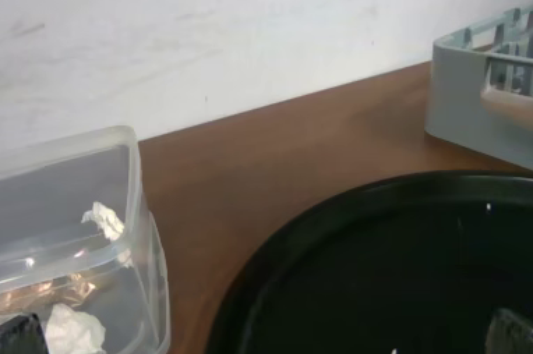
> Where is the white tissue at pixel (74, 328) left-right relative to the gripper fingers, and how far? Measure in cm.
12.4 centimeters to the left
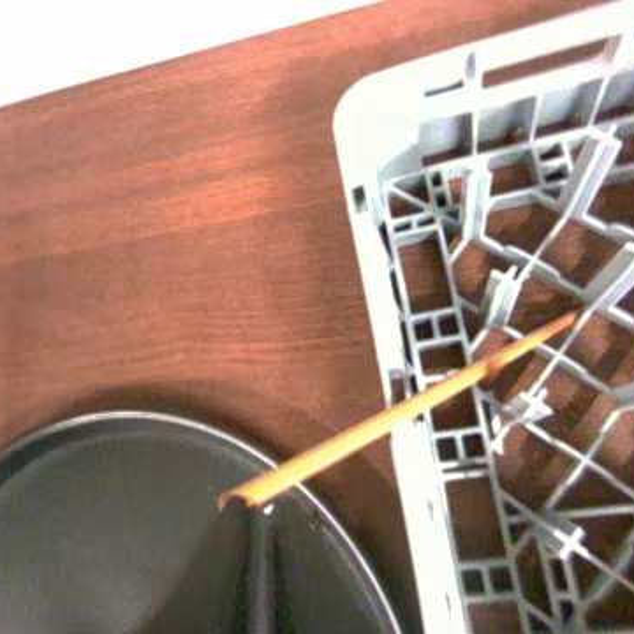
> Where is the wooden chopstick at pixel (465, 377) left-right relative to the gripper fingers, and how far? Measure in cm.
9.1 centimeters to the right
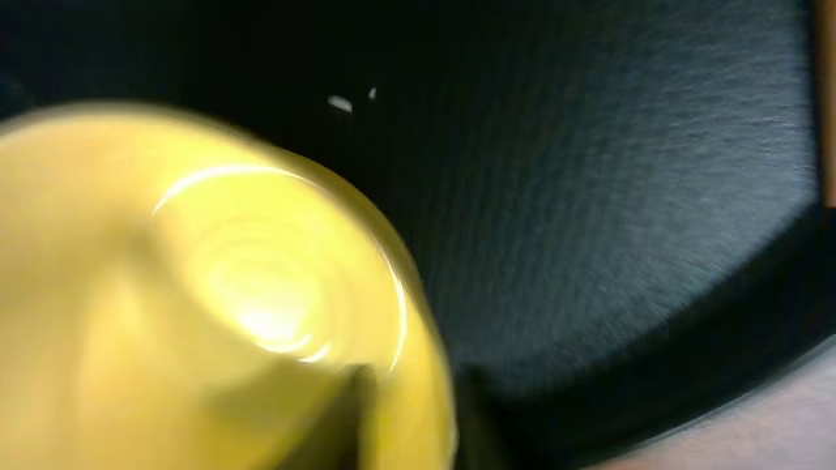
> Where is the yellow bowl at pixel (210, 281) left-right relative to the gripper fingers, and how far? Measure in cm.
6.3 centimeters to the left
